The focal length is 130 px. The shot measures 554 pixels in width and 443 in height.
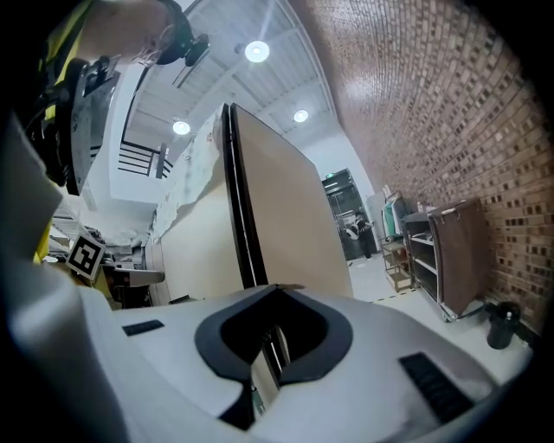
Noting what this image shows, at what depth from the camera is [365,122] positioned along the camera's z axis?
2282 millimetres

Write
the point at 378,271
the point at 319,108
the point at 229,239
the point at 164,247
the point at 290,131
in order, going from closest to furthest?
the point at 229,239 → the point at 164,247 → the point at 378,271 → the point at 319,108 → the point at 290,131

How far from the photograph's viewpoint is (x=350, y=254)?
3.717 meters

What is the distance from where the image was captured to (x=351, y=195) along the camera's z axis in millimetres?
3984

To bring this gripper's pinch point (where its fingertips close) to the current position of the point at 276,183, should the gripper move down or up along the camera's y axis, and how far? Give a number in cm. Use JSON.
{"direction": "up", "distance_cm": 19.4}

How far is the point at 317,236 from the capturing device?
0.636 m

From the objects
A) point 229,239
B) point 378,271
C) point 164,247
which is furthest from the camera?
point 378,271

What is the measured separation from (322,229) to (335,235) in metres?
0.233

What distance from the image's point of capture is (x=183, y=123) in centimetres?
308.8

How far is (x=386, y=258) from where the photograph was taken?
6.843 feet

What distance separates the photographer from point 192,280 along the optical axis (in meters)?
0.456

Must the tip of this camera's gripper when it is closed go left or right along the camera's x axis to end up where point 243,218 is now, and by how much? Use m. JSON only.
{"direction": "left", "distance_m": 0.087}

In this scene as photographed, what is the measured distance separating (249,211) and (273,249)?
0.130 meters

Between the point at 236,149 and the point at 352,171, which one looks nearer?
the point at 236,149

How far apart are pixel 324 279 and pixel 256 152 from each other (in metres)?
0.618

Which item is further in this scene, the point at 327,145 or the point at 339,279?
the point at 327,145

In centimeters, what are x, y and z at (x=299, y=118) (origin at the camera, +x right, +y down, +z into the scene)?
(85.7, -413.0, 453.7)

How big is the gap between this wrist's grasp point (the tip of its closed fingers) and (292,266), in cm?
33.0

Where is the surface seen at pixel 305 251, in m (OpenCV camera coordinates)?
(0.107, 0.125, 0.504)

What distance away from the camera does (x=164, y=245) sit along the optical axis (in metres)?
0.705

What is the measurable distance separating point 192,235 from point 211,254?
0.154 m

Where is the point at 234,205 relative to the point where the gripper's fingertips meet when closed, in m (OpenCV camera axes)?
(-0.114, -0.093, 0.242)

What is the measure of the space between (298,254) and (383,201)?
156.49 inches

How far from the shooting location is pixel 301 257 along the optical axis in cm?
47.4

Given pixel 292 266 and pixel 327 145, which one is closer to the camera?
pixel 292 266

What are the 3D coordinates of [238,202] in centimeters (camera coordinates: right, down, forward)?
(-11.2, -5.0, 35.9)

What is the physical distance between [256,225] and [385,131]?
2930 millimetres
